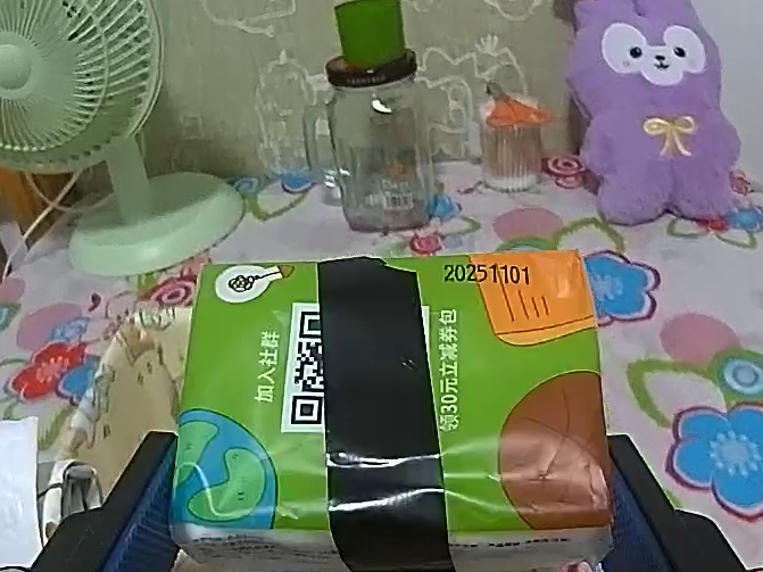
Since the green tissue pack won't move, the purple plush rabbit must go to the left in the image to meet it.
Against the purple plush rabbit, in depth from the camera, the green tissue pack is closer.
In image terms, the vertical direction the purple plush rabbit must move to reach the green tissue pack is down.
